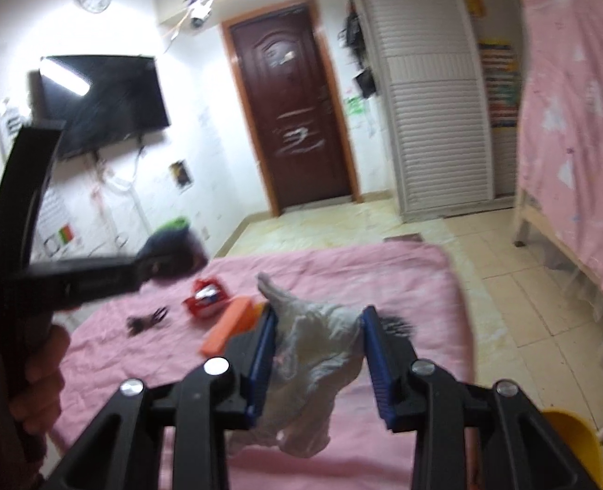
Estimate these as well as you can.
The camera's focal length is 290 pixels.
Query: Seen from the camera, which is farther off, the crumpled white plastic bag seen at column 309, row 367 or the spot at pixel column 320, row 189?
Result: The spot at pixel column 320, row 189
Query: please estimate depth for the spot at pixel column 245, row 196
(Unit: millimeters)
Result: 2840 mm
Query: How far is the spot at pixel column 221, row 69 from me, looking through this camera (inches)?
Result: 88.6 in
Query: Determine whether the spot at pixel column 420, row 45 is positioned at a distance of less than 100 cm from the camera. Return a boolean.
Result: False
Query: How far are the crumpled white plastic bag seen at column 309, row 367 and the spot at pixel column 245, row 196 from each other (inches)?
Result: 112.0 in
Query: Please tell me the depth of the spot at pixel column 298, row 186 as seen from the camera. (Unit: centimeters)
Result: 277.8 cm
